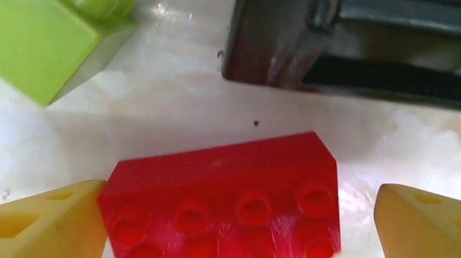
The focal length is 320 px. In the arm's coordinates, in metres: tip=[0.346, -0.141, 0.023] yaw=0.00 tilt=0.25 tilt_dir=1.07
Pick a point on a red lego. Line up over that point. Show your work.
Red lego: pixel (252, 205)
Spot straight below the gripper: (244, 198)
Offset right in the image ~ 0.001 m
Offset up in the image ~ 0.003 m
Image right, in the arm's axes = (cos(yaw), sin(yaw)) = (cos(0.00), sin(0.00)) = (1.000, 0.000)
Image up, in the arm's axes = (-sin(yaw), cos(yaw)) = (0.000, 1.000)
Move = offset right * image right + offset up * image up = 0.001 * (1.000, 0.000) + 0.003 * (0.000, 1.000) = (0.001, 0.003) m
Target = tip + move = (0.346, -0.141) + (0.001, 0.003) = (0.347, -0.138) m
Distance to move = sqrt(0.001**2 + 0.003**2) = 0.003 m
Lined up to begin with (within 0.02 m)? 0.003 < 0.02, so yes
